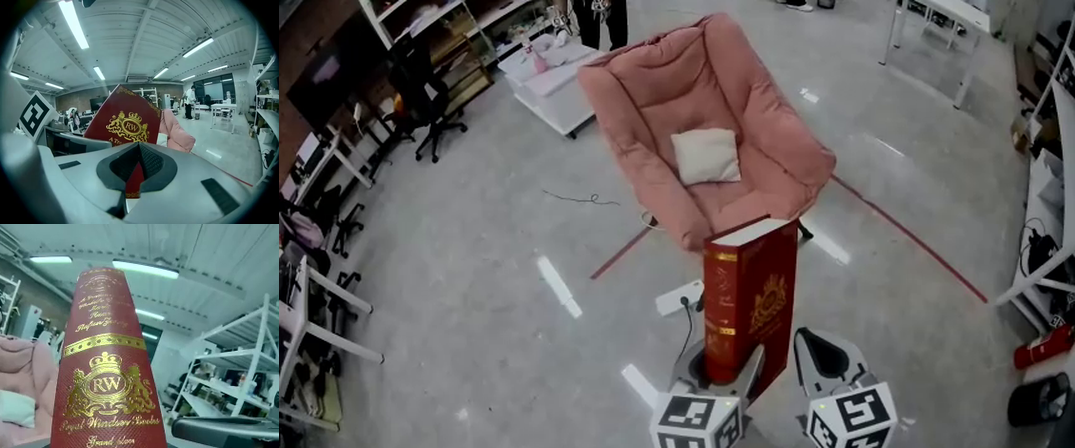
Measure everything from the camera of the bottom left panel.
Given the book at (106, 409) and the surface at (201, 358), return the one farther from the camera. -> The surface at (201, 358)
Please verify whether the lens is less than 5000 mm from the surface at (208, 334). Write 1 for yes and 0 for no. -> 1
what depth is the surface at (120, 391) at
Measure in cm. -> 7.2 cm
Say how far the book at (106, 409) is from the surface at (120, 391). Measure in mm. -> 12 mm
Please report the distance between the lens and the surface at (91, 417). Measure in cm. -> 6.2 cm
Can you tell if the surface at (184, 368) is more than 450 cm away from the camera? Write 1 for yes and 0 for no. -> 1
